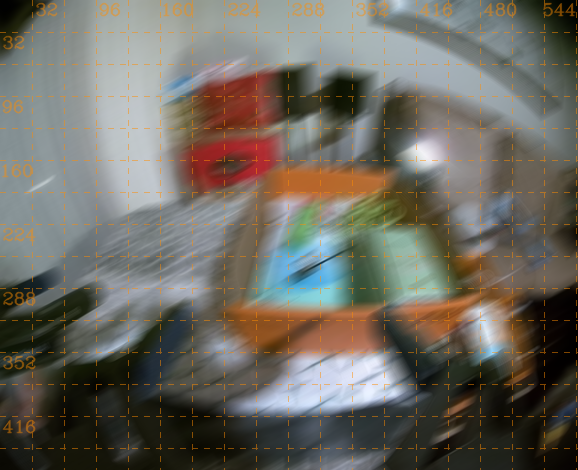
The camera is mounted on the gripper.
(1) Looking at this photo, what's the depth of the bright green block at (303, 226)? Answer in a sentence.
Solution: The bright green block at (303, 226) is at a depth of 0.330m.
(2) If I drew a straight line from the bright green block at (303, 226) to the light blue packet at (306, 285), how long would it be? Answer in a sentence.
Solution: distance from the bright green block at (303, 226) to the light blue packet at (306, 285) is roughly 0.099m
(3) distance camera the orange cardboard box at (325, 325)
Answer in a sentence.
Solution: Measured from the camera, the orange cardboard box at (325, 325) is 0.170m away.
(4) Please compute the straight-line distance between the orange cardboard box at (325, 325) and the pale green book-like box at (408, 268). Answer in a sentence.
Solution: Between the orange cardboard box at (325, 325) and the pale green book-like box at (408, 268), the distance is 0.113m.
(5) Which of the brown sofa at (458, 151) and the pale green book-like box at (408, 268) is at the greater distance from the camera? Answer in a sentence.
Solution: As for the brown sofa at (458, 151) and the pale green book-like box at (408, 268), the farther away is the brown sofa.
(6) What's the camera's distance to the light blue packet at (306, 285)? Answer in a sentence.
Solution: The picture puts the light blue packet at (306, 285) at a depth of 0.269m.
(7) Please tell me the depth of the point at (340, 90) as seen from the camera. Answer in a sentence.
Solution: The point at (340, 90) has a depth from the camera of 0.779m.
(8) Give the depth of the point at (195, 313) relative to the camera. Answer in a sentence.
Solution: Along the camera's viewing axis, the point at (195, 313) is 0.265m out.
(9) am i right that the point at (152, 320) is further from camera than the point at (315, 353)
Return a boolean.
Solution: true
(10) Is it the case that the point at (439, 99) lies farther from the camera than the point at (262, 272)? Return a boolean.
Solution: true
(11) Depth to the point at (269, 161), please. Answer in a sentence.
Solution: The point at (269, 161) is at a depth of 0.735m.
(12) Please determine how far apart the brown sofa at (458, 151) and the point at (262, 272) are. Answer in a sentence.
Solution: distance from the brown sofa at (458, 151) to the point at (262, 272) is roughly 1.015m
